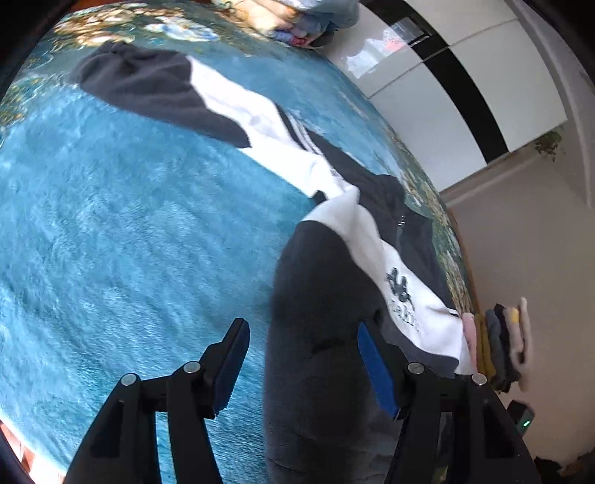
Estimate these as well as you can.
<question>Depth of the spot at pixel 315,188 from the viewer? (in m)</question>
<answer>0.250 m</answer>
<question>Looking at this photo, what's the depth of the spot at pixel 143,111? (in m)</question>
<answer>0.142 m</answer>
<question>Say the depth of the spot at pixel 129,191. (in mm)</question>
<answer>121 mm</answer>
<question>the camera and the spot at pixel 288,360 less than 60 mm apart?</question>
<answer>no</answer>
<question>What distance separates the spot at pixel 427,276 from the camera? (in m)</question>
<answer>0.384 m</answer>
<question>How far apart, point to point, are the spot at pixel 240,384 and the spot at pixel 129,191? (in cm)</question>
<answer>15.1 cm</answer>
